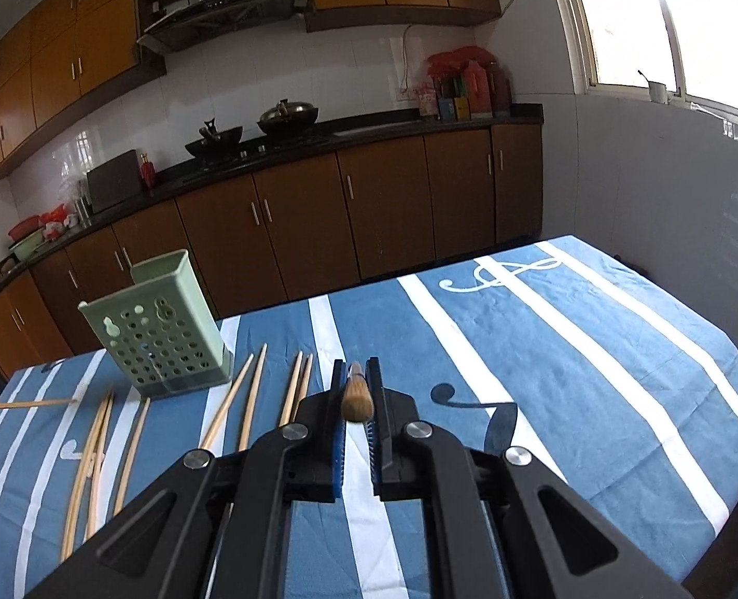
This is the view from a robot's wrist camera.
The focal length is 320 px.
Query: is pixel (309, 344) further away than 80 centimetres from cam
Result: no
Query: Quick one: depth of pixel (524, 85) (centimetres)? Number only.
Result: 137.4
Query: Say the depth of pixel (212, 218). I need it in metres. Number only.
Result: 1.264
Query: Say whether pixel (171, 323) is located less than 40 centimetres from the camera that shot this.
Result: yes
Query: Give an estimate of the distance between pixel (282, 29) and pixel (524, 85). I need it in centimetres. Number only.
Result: 143.3
